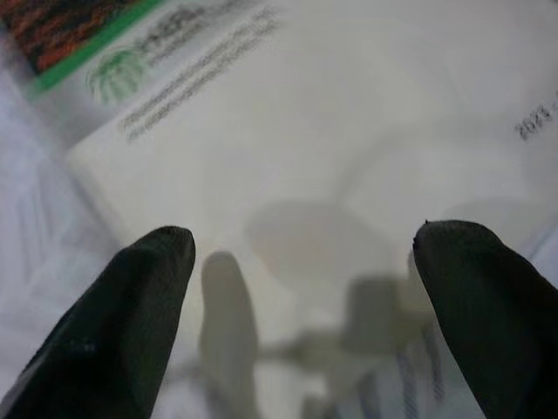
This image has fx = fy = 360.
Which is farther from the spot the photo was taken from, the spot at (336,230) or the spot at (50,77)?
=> The more distant is the spot at (50,77).
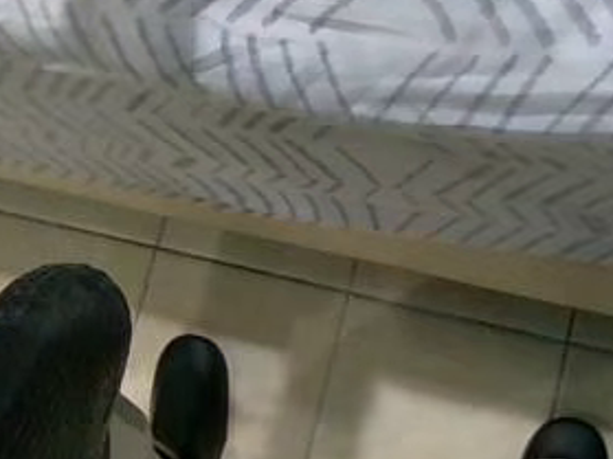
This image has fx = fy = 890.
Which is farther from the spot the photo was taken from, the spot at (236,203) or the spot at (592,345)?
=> The more distant is the spot at (592,345).
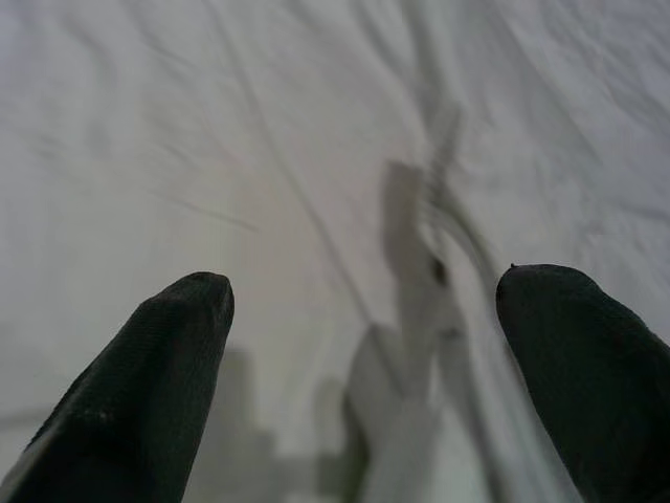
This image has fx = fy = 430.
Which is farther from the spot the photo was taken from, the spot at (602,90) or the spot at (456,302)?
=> The more distant is the spot at (602,90).
